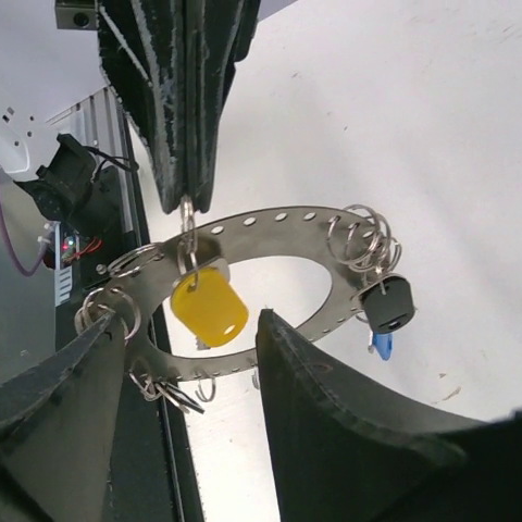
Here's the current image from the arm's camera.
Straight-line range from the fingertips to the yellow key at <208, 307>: 2 centimeters.
